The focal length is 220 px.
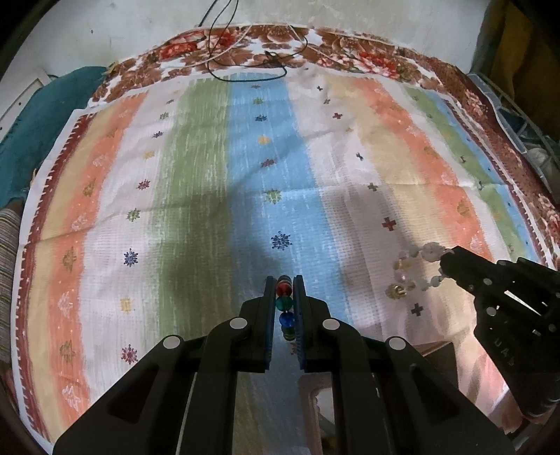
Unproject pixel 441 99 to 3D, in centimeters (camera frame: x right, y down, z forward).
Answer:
(57.0, -47.6, 50.9)

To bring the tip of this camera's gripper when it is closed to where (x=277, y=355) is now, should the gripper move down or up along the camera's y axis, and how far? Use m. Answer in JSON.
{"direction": "down", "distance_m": 0.087}

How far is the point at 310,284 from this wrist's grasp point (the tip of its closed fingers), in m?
0.098

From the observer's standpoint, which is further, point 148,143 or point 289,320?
point 148,143

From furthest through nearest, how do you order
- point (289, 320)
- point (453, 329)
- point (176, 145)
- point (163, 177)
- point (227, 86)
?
point (227, 86) → point (176, 145) → point (163, 177) → point (453, 329) → point (289, 320)

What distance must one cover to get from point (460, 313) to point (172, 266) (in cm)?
37.3

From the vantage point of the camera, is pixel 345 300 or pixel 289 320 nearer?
pixel 289 320

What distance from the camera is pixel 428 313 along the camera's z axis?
8.09 inches

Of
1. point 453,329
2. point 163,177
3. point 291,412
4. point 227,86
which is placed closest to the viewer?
point 291,412

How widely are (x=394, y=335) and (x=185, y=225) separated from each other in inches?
10.82

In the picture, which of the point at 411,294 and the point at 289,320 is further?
the point at 411,294

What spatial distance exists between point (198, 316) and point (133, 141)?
337 millimetres

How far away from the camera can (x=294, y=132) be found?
326 millimetres

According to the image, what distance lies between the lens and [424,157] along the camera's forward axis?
13.07 inches

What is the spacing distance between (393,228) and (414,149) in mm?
205

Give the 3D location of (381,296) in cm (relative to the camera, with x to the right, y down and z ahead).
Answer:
(11.0, 7.4, 21.6)

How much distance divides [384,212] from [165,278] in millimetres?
283

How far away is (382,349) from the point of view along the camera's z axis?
64mm

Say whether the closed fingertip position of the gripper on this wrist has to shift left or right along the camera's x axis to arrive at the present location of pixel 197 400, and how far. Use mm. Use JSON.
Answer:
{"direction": "left", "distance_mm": 22}

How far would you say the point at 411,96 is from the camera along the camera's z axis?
466 mm

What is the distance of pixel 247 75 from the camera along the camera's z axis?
42.4 cm

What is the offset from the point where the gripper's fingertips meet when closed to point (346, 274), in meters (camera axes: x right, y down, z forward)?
(0.069, 0.013, 0.096)

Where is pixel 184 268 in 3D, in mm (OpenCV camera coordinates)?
(-110, 42, 217)

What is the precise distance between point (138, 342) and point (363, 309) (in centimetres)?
24.8

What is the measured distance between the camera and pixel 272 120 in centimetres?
33.8

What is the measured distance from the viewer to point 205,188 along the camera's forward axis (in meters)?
0.267

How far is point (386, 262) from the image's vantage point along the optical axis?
23.4 cm
